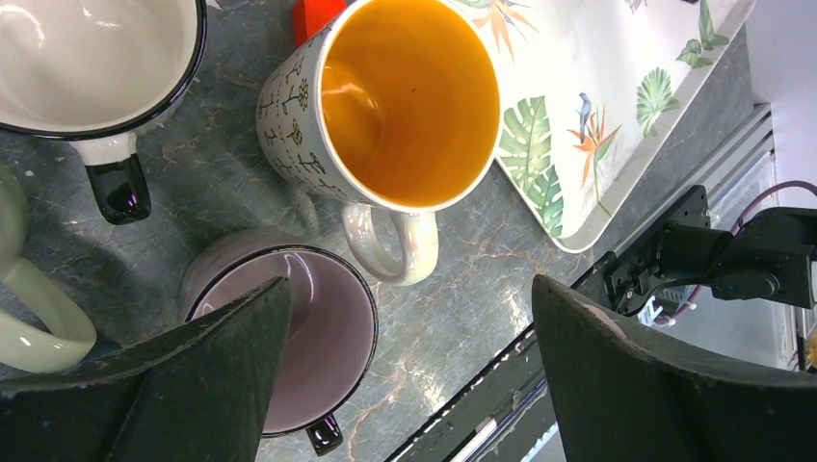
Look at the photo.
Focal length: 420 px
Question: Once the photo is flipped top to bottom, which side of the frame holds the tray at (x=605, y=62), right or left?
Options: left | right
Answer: right

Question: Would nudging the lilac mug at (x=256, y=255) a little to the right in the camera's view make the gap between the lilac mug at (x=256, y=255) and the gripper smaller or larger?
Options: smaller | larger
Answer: smaller

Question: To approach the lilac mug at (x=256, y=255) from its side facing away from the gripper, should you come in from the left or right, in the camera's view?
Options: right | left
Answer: left

